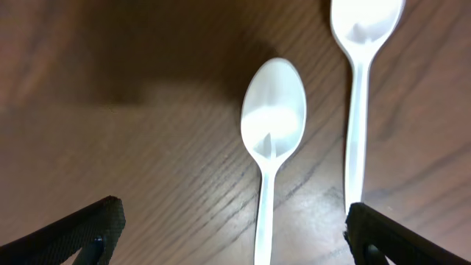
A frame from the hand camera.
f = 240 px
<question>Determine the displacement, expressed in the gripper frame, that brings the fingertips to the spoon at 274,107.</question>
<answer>2.3 centimeters to the right, 2.7 centimeters up, 5.9 centimeters forward.</answer>
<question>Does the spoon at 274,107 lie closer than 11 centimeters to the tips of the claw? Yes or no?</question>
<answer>Yes.</answer>
